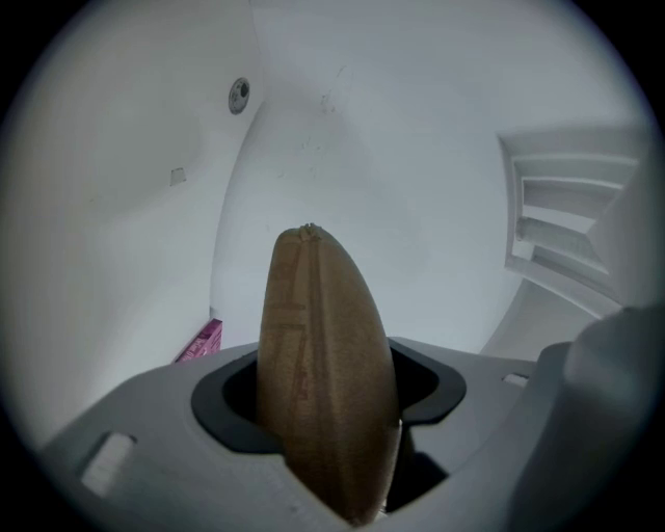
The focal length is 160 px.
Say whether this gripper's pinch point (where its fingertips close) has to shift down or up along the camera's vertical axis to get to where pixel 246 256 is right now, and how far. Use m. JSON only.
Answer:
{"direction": "up", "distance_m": 0.073}

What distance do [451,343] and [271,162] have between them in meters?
1.199

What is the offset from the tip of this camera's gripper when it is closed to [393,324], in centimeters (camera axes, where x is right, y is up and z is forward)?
(22.9, -19.1, 47.0)

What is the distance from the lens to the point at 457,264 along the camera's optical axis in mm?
558

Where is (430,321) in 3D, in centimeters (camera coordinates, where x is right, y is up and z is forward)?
(44.5, -26.8, 63.0)

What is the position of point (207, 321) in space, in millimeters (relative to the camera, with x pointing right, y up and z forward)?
(-336, -154, 335)

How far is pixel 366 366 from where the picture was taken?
6.6 cm

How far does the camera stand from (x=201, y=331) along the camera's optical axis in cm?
29.2

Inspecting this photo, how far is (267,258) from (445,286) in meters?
0.680

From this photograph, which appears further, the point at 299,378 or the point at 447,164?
the point at 447,164

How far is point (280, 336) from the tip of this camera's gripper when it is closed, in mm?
56

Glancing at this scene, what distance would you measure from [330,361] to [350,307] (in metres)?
0.029

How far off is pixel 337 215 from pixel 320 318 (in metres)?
0.362

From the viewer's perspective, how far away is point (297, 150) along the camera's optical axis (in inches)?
12.68

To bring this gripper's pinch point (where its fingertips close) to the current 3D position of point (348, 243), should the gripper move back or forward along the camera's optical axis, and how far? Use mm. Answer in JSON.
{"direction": "forward", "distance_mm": 323}

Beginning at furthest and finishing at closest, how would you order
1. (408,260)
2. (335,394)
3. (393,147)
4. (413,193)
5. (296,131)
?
1. (408,260)
2. (413,193)
3. (393,147)
4. (296,131)
5. (335,394)

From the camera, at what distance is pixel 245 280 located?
40.1cm

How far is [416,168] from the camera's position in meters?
0.393

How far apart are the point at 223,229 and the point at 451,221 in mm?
722

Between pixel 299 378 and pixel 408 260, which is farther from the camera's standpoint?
pixel 408 260

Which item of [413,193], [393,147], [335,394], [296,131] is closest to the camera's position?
[335,394]

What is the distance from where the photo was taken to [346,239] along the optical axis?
1.405 feet

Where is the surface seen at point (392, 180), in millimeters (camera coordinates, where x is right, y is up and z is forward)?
(163, 233, 393)

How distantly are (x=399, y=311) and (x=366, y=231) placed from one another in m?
0.344

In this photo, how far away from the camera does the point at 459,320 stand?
0.689m

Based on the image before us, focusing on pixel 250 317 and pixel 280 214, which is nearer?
pixel 280 214

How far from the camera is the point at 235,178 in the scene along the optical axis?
12.39 inches
